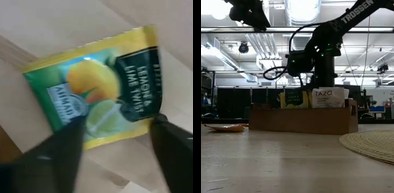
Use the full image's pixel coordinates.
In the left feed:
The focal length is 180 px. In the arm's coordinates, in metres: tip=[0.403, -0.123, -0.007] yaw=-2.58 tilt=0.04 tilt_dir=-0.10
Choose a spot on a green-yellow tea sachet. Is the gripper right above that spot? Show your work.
Green-yellow tea sachet: at (99, 96)
Where the gripper would land: (120, 124)
Error right in the picture ≈ -0.012 m
Error up in the picture ≈ 0.020 m
Picture right, in the arm's axes = (cos(yaw), sin(yaw)) = (cos(-2.58), sin(-2.58)) = (-0.846, -0.533)
Picture up, in the arm's axes = (-sin(yaw), cos(yaw)) = (0.533, -0.846)
Move = error right × picture right + error up × picture up = -0.012 × (-0.846, -0.533) + 0.020 × (0.533, -0.846) = (0.021, -0.011) m
New position = tip + move = (0.403, -0.123) + (0.021, -0.011) = (0.424, -0.134) m
Distance to move = √(0.021² + (-0.011)²) = 0.024 m
Lined up (within 0.02 m)? 0.024 ≥ 0.02, so no
